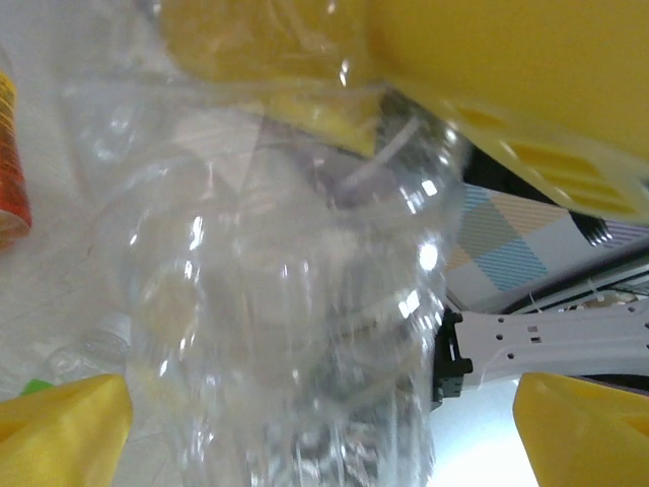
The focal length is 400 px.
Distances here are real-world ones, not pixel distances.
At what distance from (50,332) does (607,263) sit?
72.2cm

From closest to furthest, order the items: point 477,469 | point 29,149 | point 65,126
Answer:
point 29,149, point 65,126, point 477,469

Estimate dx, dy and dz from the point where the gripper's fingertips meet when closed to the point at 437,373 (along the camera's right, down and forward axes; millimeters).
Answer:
(104, 78, 256)

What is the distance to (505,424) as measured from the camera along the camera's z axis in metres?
0.667

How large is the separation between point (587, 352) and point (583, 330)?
0.063 ft

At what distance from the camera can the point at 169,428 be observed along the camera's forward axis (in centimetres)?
31.2

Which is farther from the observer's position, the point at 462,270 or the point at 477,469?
the point at 462,270

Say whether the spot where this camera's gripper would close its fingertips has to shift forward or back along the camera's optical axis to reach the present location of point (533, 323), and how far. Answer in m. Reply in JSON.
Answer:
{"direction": "forward", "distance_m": 0.259}

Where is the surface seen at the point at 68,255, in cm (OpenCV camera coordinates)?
(-20.2, 0.8, 31.8)

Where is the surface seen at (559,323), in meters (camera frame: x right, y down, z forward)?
(0.211, 0.069, 0.346)

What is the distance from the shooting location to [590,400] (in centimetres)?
7.5

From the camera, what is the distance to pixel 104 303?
12.64 inches

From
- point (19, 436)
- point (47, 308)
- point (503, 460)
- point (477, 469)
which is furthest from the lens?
point (503, 460)

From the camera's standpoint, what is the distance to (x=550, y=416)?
3.16 inches

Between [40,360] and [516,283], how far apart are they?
2.229 ft

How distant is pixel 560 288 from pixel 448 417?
0.949 ft

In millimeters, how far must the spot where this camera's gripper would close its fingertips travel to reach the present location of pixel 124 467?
264

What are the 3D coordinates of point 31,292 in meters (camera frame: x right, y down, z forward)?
(-0.210, 0.035, 0.289)

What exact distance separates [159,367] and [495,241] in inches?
21.56

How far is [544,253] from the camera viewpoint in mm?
640

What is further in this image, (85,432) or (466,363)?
(466,363)

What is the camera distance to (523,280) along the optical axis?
682mm

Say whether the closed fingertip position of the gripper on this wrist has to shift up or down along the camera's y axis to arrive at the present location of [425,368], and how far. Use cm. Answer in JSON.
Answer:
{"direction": "down", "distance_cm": 7.6}

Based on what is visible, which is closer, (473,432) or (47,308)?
(47,308)

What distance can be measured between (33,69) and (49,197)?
0.457 feet

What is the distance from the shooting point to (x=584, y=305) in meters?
0.640

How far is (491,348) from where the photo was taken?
35.0cm
